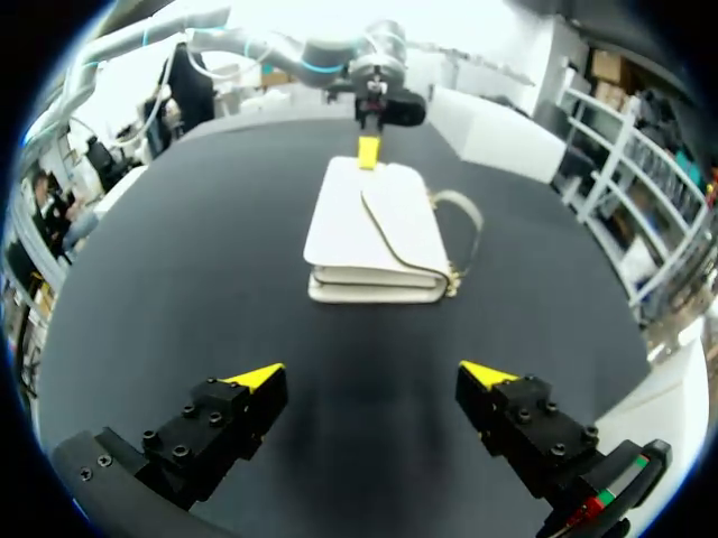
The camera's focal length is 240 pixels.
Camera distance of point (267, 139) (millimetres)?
508 millimetres.

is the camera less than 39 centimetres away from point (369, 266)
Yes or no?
Yes.

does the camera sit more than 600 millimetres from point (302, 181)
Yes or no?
No.

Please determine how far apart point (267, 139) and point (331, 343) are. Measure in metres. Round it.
0.57 metres.

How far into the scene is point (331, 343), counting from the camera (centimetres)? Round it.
21 centimetres.

